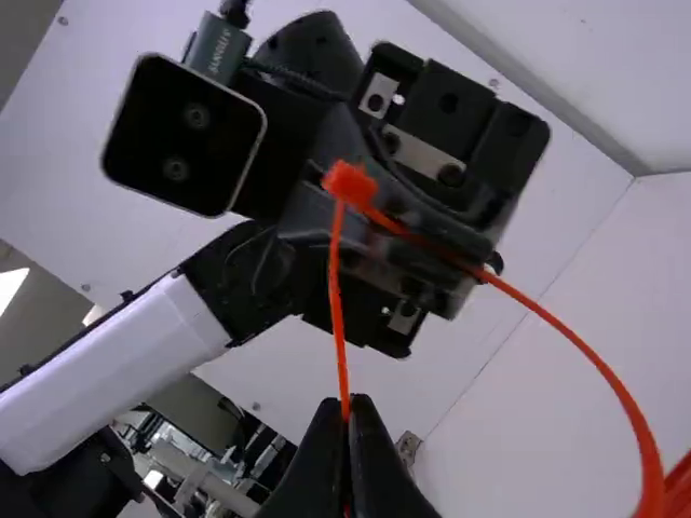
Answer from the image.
**Question:** camera to the spot at (233,381) distance pls
Round it.
**Answer:** Approximately 80 cm

**Question:** Guess how far the spot at (490,70) is from the lens. Round it.
**Answer:** Approximately 72 cm

**Question:** Which of these is closer to the viewer: the spot at (393,474) or the spot at (504,363)?
**Answer:** The spot at (393,474)

**Question:** Which is the more distant of the spot at (650,96) and the spot at (396,287)?
**Answer:** The spot at (650,96)

